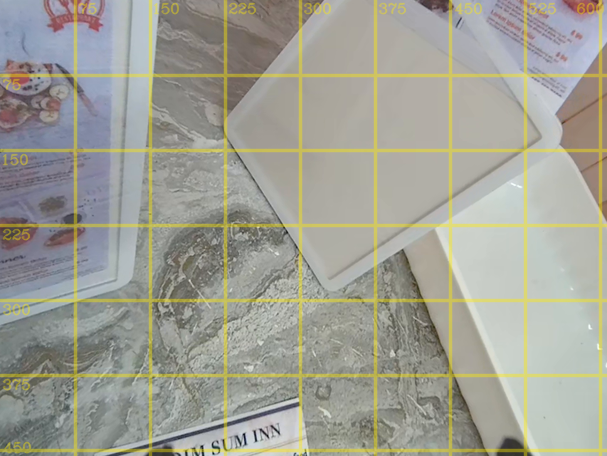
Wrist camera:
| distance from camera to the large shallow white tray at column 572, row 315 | 0.52 meters. |
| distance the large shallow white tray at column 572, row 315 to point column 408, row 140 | 0.35 meters. |
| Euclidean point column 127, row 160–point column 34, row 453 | 0.17 meters. |
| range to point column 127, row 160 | 0.25 meters. |
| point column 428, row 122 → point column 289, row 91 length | 0.11 meters. |
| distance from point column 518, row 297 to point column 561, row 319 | 0.06 meters. |
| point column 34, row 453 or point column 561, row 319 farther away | Point column 561, row 319. |
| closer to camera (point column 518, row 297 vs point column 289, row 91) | Point column 289, row 91. |
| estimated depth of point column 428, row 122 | 0.30 meters. |
